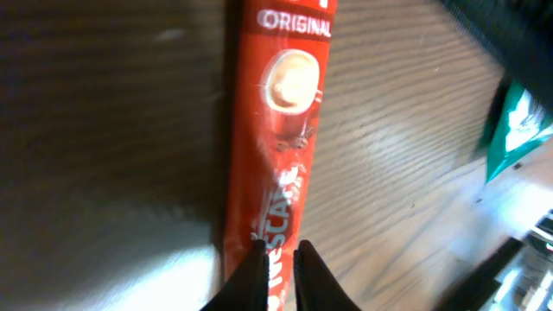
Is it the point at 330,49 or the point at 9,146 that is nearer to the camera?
the point at 9,146

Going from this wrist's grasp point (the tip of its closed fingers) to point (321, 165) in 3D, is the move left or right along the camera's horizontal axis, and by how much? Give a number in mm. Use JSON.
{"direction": "right", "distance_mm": 18}

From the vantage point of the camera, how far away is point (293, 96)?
7.5 cm

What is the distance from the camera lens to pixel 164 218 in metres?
0.083

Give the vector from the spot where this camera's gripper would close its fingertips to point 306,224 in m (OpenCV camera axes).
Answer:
(0.013, -0.004, 0.027)

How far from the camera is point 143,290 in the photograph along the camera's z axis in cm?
8.8

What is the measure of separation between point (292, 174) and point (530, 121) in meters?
0.203

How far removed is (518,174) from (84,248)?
0.379 meters

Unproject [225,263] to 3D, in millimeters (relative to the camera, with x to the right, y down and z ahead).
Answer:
(-19, 38, 99)

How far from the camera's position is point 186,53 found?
0.068 meters

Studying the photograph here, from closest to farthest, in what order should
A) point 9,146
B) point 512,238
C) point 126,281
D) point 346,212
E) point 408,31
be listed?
point 9,146
point 126,281
point 408,31
point 346,212
point 512,238

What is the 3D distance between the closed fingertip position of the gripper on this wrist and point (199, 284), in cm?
3.1

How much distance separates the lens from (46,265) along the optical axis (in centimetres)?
6.9

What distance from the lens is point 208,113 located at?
77mm

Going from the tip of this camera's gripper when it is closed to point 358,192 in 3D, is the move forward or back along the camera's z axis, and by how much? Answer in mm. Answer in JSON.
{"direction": "forward", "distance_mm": 40}

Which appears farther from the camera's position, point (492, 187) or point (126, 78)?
point (492, 187)

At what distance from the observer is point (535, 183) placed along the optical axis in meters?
0.365

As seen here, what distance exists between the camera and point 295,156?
0.270 feet

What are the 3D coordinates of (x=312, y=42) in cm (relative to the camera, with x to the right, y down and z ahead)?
(0.9, -2.9, 7.2)

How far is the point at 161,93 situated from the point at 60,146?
0.080ft

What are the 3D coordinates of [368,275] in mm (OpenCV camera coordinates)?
(58, 77, 181)

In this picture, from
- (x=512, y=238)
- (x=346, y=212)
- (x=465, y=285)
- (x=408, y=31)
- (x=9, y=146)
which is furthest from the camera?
(x=512, y=238)

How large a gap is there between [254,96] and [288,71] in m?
0.011

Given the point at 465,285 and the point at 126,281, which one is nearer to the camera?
the point at 126,281

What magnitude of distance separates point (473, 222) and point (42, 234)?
1.063 feet

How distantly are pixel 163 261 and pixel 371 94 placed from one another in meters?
0.097

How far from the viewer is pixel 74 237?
70 mm
